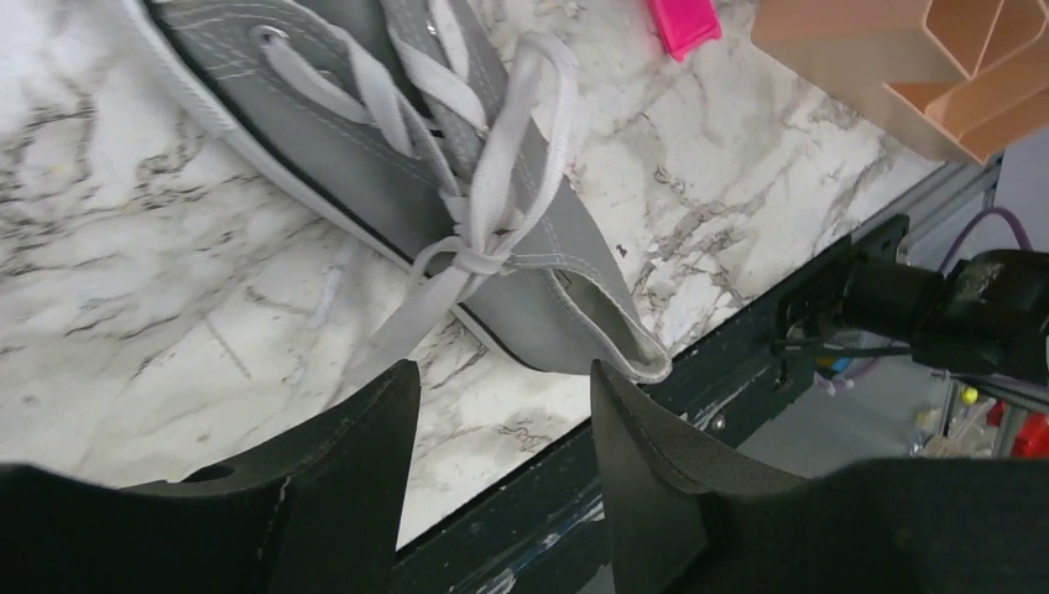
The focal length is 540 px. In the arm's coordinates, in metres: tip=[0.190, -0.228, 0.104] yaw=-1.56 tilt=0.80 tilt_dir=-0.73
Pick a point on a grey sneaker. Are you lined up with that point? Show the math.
Grey sneaker: at (359, 93)
Where the gripper would land if it went straight down: (427, 322)
Offset right in the picture ≈ -0.019 m
Offset up in the picture ≈ 0.074 m
Picture right, in the arm's axes = (cos(yaw), sin(yaw)) = (cos(-1.56), sin(-1.56)) = (0.011, -1.000)
Picture up, in the arm's axes = (-sin(yaw), cos(yaw)) = (1.000, 0.011)
Move = offset right · picture right + offset up · picture up = -0.019 · (0.011, -1.000) + 0.074 · (1.000, 0.011) = (0.074, 0.020) m
New position = tip + move = (0.190, -0.228) + (0.074, 0.020) = (0.264, -0.208) m
Distance to move = √(0.074² + 0.020²) = 0.077 m
Lined up (within 0.02 m)? 0.077 ≥ 0.02, so no
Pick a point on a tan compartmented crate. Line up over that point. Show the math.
Tan compartmented crate: at (934, 64)
Where the gripper would land if it went straight down: (427, 322)
Offset right in the picture ≈ 0.277 m
Offset up in the picture ≈ 0.099 m
Picture right, in the arm's axes = (cos(yaw), sin(yaw)) = (cos(-1.56), sin(-1.56)) = (0.011, -1.000)
Picture up, in the arm's axes = (-sin(yaw), cos(yaw)) = (1.000, 0.011)
Move = offset right · picture right + offset up · picture up = 0.277 · (0.011, -1.000) + 0.099 · (1.000, 0.011) = (0.102, -0.276) m
New position = tip + move = (0.190, -0.228) + (0.102, -0.276) = (0.292, -0.504) m
Distance to move = √(0.102² + (-0.276)²) = 0.294 m
Lined up before the move (within 0.02 m)? 0.294 ≥ 0.02, so no
